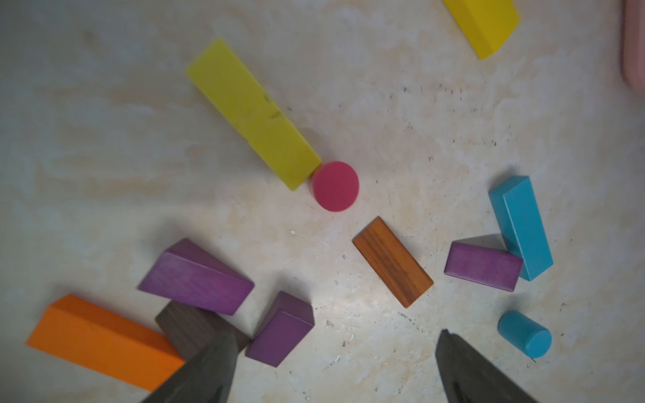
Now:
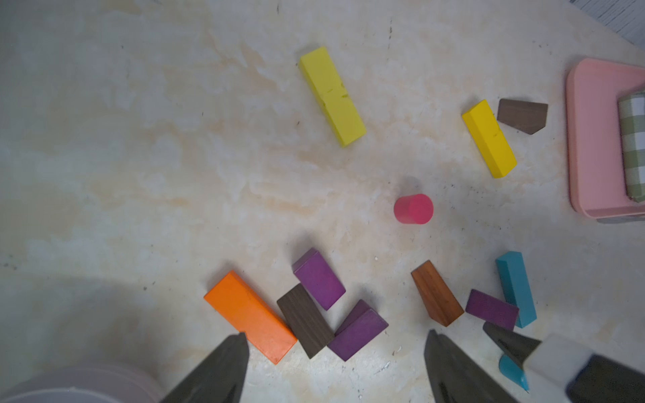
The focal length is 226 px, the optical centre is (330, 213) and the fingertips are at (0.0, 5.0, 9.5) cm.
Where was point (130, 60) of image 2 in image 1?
out of view
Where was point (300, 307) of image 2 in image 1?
[185, 322]
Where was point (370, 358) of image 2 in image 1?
[311, 357]
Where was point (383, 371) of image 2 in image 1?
[333, 366]
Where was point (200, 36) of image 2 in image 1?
out of view
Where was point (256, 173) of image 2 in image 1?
[52, 147]
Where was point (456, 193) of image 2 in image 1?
[414, 102]
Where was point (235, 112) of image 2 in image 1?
out of view
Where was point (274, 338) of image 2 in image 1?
[153, 368]
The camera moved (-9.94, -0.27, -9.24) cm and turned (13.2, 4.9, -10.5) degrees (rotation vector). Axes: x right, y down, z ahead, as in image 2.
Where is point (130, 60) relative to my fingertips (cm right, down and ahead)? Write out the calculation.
In image 1: out of view, so can't triangulate
Depth ≈ 19.3 cm
Right of the camera ≈ -17.1 cm
Down from the camera ≈ -12.3 cm
Offset = (right, down, depth) - fingertips = (-17.1, -12.3, 19.3) - (0.0, 5.0, 9.5) = (-17.1, -17.3, 9.8) cm
Would the fingertips close on that exact spot? no
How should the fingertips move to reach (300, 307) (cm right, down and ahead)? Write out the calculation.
In image 1: (185, 322)
Lens distortion: small
Corrected for the turn = (185, 322) rotated by (-13.2, -4.9, 10.5) degrees = (104, 368)
Shift in x = 104 - 300 = -196 px
Pixels from centre = 104 - 330 = -226 px
Depth = (focal length × move right - pixels from centre × move ahead) / shift = (226 × (-9.94) - (-226) × (-9.24)) / (-196) = (-2246.44 - 2088.24) / (-196) = -4334.68 / (-196) = 22.1 cm
Right of the camera ≈ -2.9 cm
Down from the camera ≈ 8.6 cm
Offset = (right, down, depth) - fingertips = (-2.9, 8.6, 22.1) - (0.0, 5.0, 9.5) = (-2.9, 3.6, 12.6) cm
Would the fingertips close on that exact spot? no
